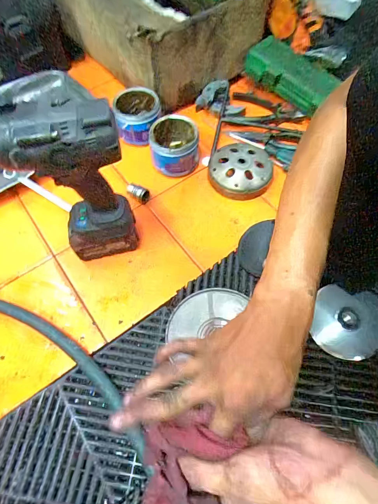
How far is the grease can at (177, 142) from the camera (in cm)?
63.2
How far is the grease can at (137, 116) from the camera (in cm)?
67.7
